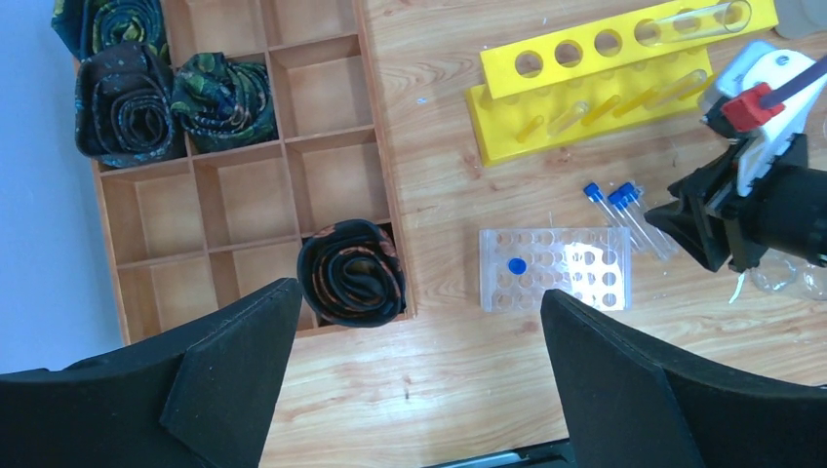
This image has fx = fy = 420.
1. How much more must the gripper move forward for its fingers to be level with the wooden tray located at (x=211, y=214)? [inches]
7.1 inches.
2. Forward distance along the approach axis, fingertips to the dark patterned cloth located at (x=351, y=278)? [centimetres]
12.1 centimetres.
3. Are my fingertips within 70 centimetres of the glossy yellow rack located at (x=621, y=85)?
Yes.
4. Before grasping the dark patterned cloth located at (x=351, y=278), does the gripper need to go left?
Yes.
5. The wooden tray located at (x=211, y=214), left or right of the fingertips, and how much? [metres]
0.197 metres left.
